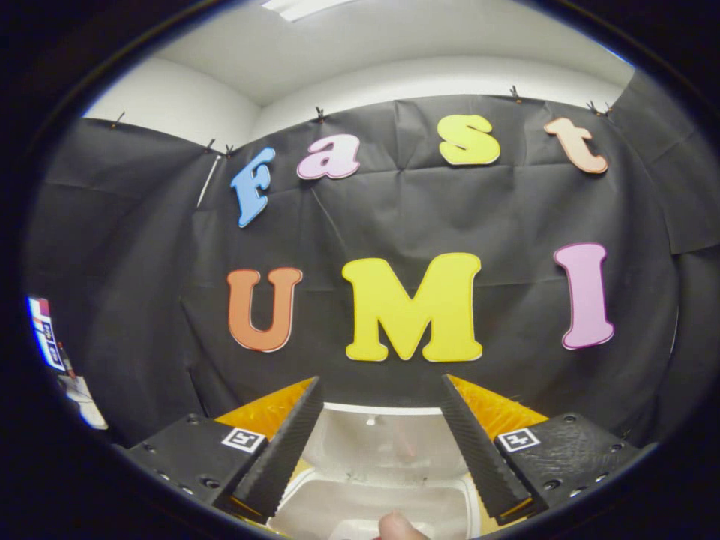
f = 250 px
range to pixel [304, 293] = 0.672 metres
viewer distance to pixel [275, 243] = 0.742 metres
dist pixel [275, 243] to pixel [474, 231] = 0.596 metres
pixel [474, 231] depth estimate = 0.546 metres
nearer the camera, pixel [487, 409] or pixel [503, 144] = pixel [487, 409]
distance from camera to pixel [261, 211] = 0.795 metres
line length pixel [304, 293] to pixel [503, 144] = 0.797 metres
